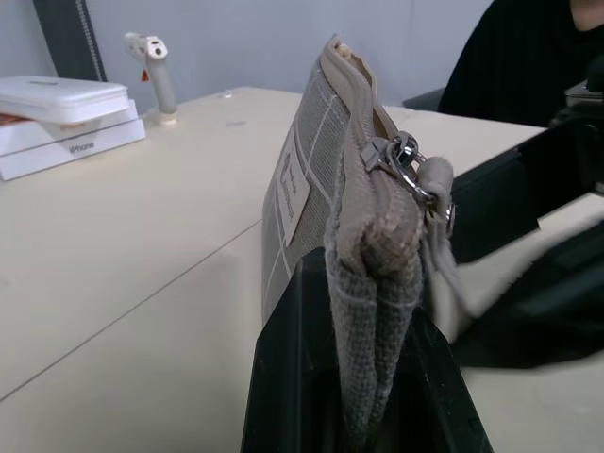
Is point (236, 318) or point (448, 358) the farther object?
point (236, 318)

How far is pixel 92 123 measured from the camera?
460mm

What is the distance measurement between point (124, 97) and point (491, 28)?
2.606 feet

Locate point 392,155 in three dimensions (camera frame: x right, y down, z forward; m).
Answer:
(0.018, -0.014, 0.073)

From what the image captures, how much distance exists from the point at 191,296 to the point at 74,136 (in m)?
0.334

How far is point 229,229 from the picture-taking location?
310 mm

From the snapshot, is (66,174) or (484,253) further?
(66,174)

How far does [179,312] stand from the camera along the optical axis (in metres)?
0.228

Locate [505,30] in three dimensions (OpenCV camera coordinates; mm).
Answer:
(447, -433, 811)

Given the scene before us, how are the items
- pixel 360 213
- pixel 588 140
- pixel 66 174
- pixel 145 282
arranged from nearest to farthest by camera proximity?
pixel 360 213, pixel 588 140, pixel 145 282, pixel 66 174

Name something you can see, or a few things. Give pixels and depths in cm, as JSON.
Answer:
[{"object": "grey pouch", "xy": [311, 171], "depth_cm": 12.8}]

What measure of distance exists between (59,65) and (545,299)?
93.7cm

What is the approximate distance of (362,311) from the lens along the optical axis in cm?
5.5

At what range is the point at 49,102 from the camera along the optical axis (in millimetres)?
397

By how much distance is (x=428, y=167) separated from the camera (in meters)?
0.073

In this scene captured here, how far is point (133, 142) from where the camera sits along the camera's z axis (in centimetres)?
51.1

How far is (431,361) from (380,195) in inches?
1.12

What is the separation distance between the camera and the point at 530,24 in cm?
79.5
